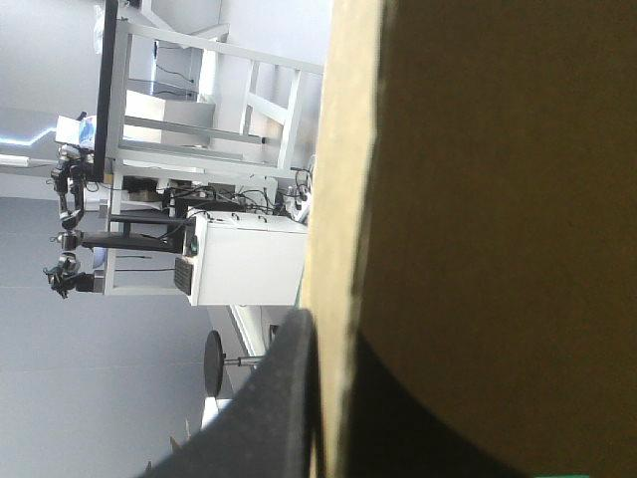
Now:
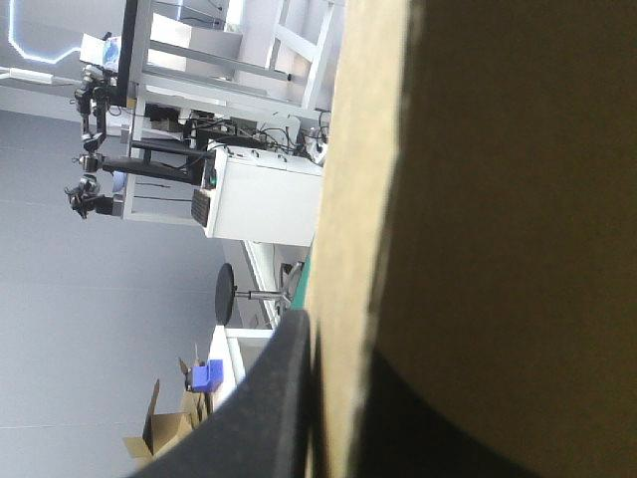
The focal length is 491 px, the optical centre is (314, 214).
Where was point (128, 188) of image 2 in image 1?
[109, 263]
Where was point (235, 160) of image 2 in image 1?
[215, 225]
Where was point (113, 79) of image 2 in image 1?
[90, 156]
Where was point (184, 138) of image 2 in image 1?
[163, 208]
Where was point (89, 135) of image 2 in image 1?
[67, 213]
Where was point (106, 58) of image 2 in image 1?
[82, 137]
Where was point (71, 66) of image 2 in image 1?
[46, 147]
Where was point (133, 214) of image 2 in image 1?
[115, 289]
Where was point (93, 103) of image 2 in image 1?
[69, 181]
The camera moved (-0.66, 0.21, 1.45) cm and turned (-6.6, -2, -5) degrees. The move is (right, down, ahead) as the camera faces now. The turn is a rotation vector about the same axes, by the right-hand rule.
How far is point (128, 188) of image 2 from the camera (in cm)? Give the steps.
In image 1: (109, 263)
Lens distortion: small
With the camera's turn undone = (109, 263) rotated by (6.6, 2, 5) degrees = (128, 189)
Shift in y = 189 - 188 = 1 px, too small to triangulate
Estimated depth ~ 298.1 cm
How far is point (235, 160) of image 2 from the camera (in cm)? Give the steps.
In image 1: (215, 225)
Lens distortion: small
With the camera's turn undone = (215, 225) rotated by (6.6, 2, 5) degrees = (234, 161)
Shift in x = 234 - 235 = -1 px, too small to triangulate
Estimated depth ~ 248.6 cm
